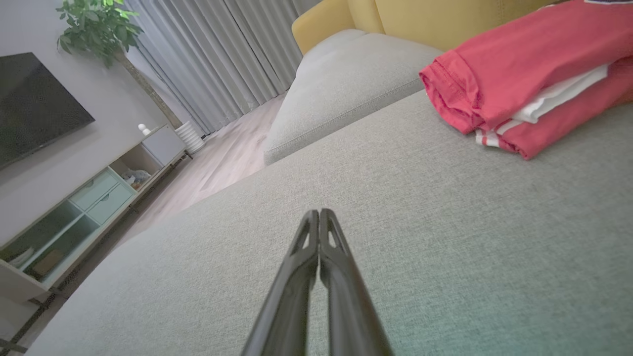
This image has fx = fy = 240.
> camera to point <564, 167> distance pls
Give it in metres. Tell me briefly.
The camera is separated from point <564, 167> by 0.159 m.
> Who's closer to the camera, point <171, 153> or point <100, 343>? Tell me briefly.
Comparing point <171, 153> and point <100, 343>, the smaller distance from the camera belongs to point <100, 343>.
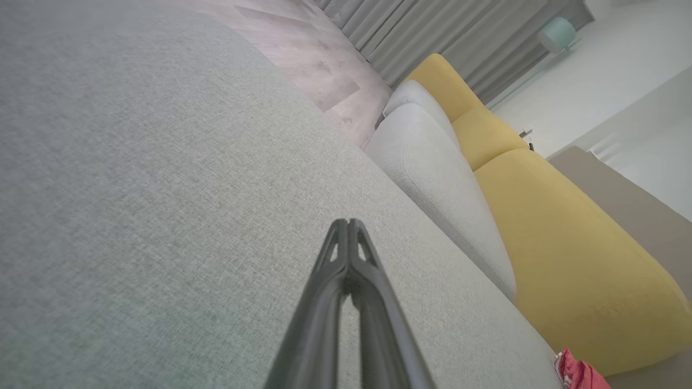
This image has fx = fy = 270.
> camera to point <179, 317> distance pls
Give it in metres. Tell me briefly.
The camera is separated from point <179, 317> by 0.121 m.
> Who's closer to the camera, point <497, 138> or point <570, 250>? Tell me briefly.
Comparing point <497, 138> and point <570, 250>, the smaller distance from the camera belongs to point <570, 250>.
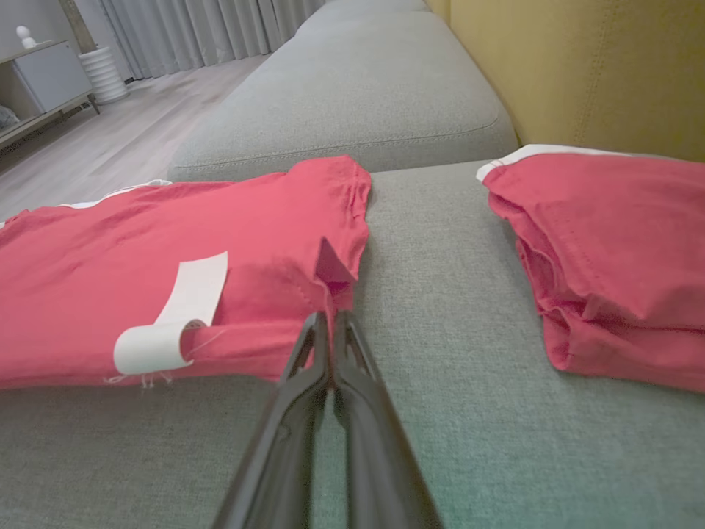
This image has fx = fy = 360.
> camera to point <617, 218> distance pls
Give it in metres. Tell me briefly.
The camera is separated from point <617, 218> by 0.179 m.
> Who's closer to the camera, point <616, 480> or point <504, 322>? Tell me briefly.
Comparing point <616, 480> and point <504, 322>, the smaller distance from the camera belongs to point <616, 480>.
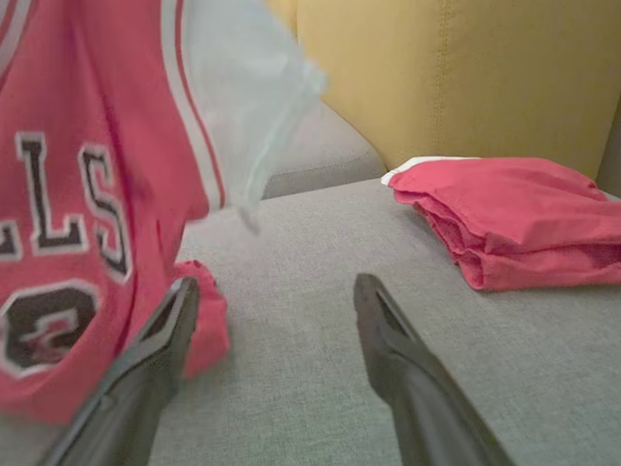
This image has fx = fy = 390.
> camera to point <363, 59> distance pls
Give it in metres. Tell me briefly.
The camera is separated from point <363, 59> by 0.765 m.
> Who's closer to the camera, point <221, 422> or point <393, 62>? Tell me briefly.
Comparing point <221, 422> and point <393, 62>, the smaller distance from the camera belongs to point <221, 422>.
